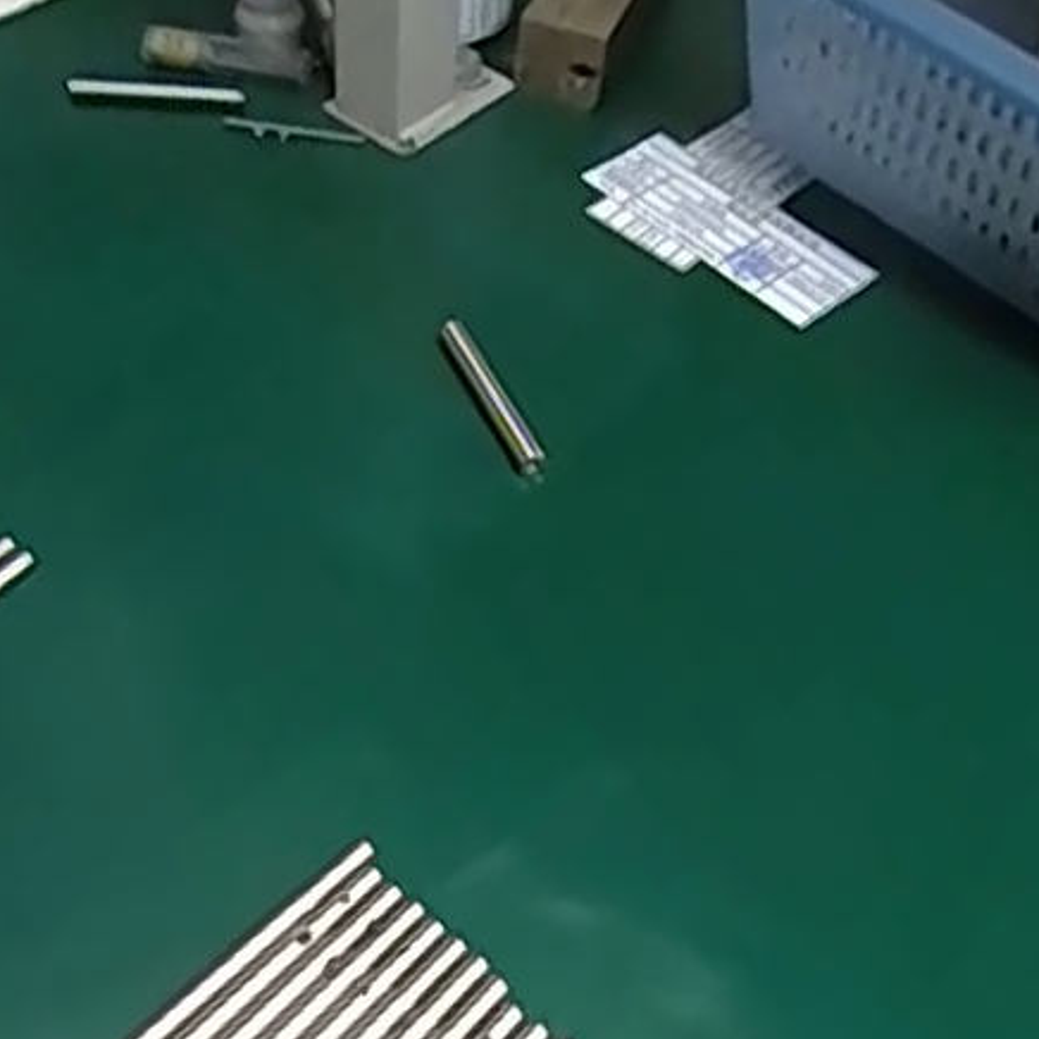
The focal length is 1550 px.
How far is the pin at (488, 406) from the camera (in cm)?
43.3
